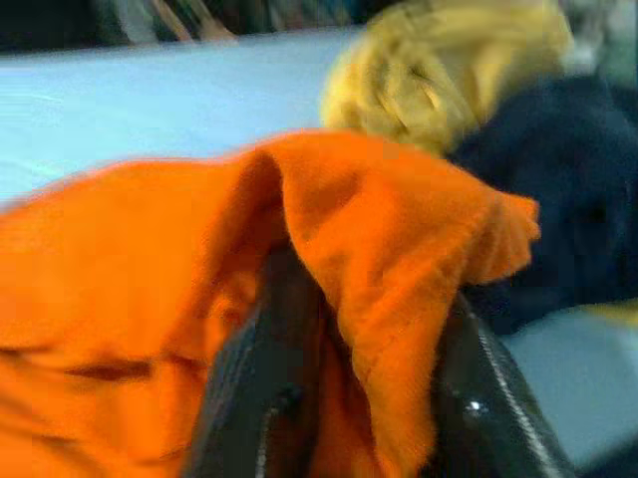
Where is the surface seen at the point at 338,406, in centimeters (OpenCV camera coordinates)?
(0.3, 2.9, 6.9)

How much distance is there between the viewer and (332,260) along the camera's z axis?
0.068 m

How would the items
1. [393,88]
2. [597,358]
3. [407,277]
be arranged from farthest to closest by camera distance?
[393,88] > [597,358] > [407,277]

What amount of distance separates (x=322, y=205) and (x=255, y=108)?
37.3 centimetres

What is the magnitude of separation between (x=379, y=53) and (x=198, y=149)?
0.543 feet

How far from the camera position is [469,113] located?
0.950ft

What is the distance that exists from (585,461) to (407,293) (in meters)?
0.149

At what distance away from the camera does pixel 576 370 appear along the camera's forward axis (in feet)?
0.600

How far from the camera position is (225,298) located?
0.275 feet

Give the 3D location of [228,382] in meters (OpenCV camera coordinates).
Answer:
(-0.013, 0.021, 0.059)

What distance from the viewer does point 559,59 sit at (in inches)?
11.09

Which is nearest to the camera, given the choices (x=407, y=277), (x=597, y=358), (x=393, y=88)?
(x=407, y=277)

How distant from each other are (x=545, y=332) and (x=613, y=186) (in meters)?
0.075

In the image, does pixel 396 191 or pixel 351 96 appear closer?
pixel 396 191

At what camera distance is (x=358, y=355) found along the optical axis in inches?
2.47

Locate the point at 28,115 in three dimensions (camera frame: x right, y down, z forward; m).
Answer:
(-0.283, -0.120, 0.388)

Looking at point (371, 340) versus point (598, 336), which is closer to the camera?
point (371, 340)

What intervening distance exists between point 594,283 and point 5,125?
470 millimetres

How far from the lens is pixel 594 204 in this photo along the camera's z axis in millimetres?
176

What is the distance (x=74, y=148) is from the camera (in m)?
0.338

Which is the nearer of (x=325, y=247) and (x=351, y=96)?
(x=325, y=247)

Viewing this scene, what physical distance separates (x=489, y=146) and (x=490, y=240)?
0.165 meters

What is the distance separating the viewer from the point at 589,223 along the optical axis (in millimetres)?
176
